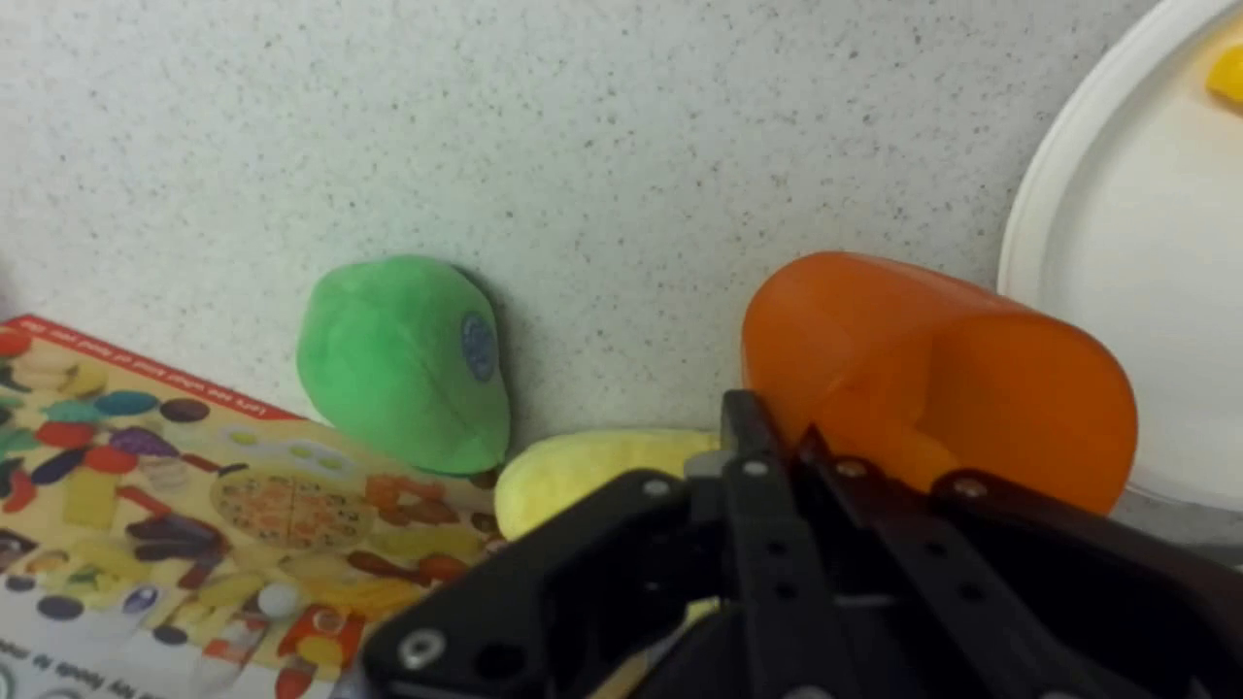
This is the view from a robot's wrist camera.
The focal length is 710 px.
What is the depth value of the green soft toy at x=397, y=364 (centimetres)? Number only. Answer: 20.9
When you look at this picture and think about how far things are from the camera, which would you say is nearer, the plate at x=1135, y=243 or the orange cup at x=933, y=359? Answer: orange cup
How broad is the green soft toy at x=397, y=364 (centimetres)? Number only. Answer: 6.2
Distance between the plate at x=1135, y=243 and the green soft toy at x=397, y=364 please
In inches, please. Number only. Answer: 8.7
